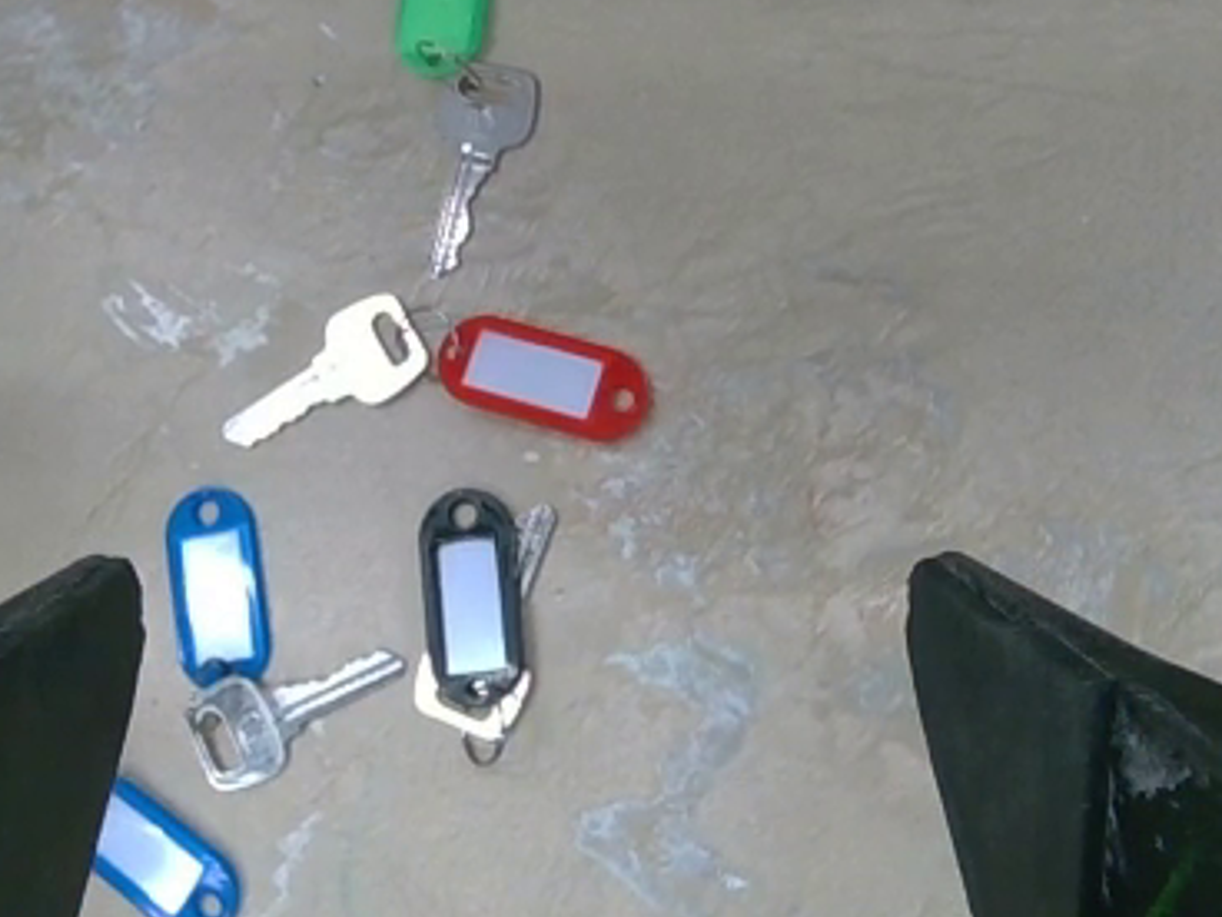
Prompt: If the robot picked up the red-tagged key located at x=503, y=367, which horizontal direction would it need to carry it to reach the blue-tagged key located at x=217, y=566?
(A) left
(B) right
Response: (A) left

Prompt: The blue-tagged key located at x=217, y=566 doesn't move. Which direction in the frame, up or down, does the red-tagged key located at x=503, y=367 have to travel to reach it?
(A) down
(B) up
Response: (A) down

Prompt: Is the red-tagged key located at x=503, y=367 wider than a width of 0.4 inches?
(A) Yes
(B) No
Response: (A) Yes

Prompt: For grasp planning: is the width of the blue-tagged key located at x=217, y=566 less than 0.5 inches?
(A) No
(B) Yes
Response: (A) No

